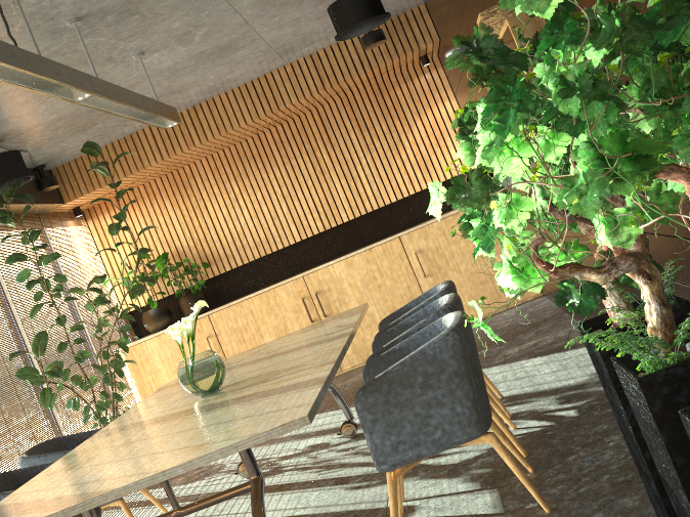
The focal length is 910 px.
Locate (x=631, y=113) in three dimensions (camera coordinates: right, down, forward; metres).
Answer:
(0.65, -0.33, 2.09)

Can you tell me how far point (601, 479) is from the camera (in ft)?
14.2

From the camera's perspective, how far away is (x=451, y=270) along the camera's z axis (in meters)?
10.5

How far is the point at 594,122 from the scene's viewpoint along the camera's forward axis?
5.87ft

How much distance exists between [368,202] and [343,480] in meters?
5.53

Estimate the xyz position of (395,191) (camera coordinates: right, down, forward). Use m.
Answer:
(0.62, -0.82, 11.13)

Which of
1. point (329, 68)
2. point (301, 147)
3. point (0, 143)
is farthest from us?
point (301, 147)

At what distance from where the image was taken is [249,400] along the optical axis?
14.7 feet

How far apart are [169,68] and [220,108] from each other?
6.70 feet

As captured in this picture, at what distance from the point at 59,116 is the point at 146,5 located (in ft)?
7.70

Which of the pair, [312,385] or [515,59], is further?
[312,385]

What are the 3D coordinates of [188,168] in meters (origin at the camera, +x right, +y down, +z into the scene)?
(-1.97, -1.13, 11.32)

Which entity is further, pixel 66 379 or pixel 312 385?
pixel 66 379

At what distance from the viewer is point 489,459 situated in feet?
17.3

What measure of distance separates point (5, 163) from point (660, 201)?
6951mm

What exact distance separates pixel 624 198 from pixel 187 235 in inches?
369

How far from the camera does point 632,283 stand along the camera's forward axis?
2835 millimetres

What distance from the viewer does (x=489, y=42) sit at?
175 cm

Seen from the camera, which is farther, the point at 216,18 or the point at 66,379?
the point at 66,379

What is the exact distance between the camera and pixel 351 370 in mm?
10717

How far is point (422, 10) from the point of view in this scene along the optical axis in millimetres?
9853

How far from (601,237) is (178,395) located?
4.56 m

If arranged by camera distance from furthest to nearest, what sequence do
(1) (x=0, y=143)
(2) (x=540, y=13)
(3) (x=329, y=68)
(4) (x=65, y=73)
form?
(3) (x=329, y=68) > (1) (x=0, y=143) > (4) (x=65, y=73) > (2) (x=540, y=13)
